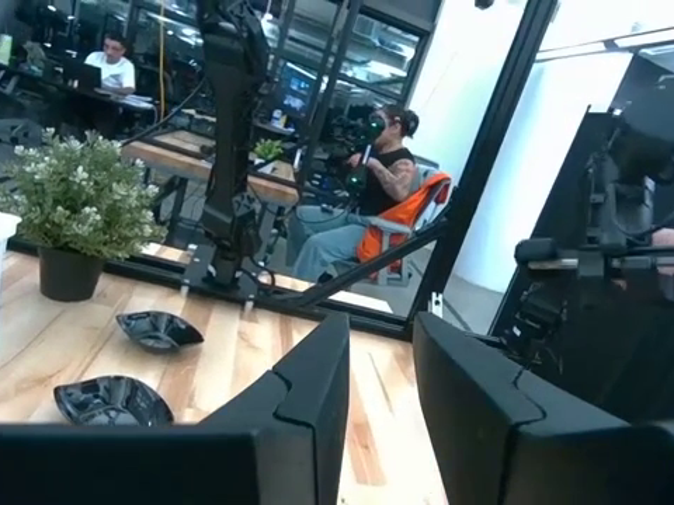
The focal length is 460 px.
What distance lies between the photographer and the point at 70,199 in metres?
0.54

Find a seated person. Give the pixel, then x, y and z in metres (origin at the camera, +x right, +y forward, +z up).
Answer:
(385, 174), at (0.245, 2.307, 0.393)

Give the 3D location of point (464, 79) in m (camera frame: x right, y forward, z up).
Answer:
(1.073, 3.834, 1.464)

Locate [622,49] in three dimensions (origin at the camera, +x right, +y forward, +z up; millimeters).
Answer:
(2025, 3184, 1438)

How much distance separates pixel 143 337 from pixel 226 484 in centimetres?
57.4

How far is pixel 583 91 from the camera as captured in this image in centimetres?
350.6

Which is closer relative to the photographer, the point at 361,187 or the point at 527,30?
the point at 527,30

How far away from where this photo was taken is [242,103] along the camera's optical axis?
625mm

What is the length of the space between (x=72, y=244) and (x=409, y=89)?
3668 mm

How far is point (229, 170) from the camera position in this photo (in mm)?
676

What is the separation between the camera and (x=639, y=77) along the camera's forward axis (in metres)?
3.40

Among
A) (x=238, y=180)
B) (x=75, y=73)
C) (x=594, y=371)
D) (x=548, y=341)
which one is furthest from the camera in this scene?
(x=75, y=73)

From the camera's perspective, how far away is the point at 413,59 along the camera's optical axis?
149.23 inches

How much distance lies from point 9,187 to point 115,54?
11.737ft

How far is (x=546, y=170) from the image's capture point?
3.64m

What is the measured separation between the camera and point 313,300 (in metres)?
0.80

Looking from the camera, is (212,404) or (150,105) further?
(150,105)

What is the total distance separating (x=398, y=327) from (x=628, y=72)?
366.4 centimetres
